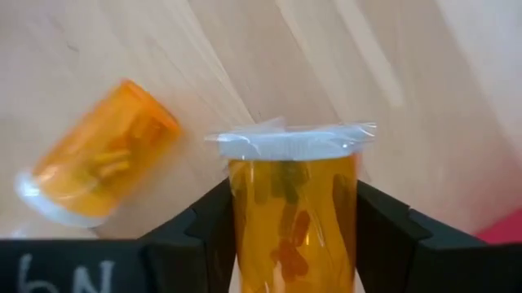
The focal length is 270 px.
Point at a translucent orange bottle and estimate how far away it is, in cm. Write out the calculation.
Position in the image: (75, 187)
Opposite edges: (70, 131), (130, 190)
Apparent size = √((130 − 70)² + (190 − 131)²) = 84 px
Actual size ≈ 4.1 cm
Distance = focal length × actual size ÷ apparent size = 270 × 4.1 ÷ 84 = 13.2 cm
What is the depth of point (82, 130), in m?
0.129
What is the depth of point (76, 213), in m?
0.126
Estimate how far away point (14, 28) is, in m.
0.153
